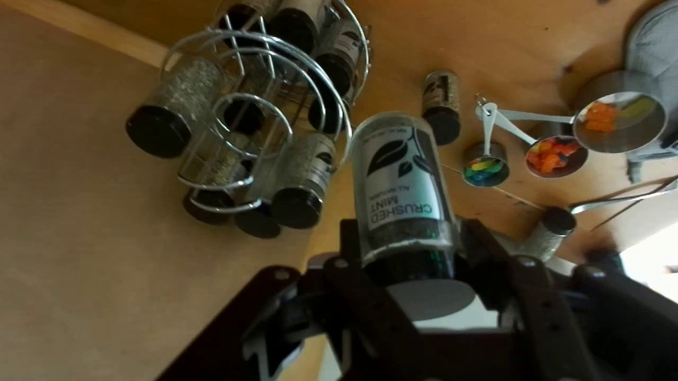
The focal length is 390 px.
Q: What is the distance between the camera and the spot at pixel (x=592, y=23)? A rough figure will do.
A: Approximately 39 centimeters
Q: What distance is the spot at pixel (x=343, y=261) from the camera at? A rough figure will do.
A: Approximately 13 centimeters
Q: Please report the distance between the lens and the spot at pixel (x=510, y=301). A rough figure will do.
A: Approximately 11 centimeters
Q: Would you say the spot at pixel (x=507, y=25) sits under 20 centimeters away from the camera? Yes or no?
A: No
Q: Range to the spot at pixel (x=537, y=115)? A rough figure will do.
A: Approximately 44 centimeters
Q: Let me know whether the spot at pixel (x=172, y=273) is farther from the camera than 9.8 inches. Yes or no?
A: Yes
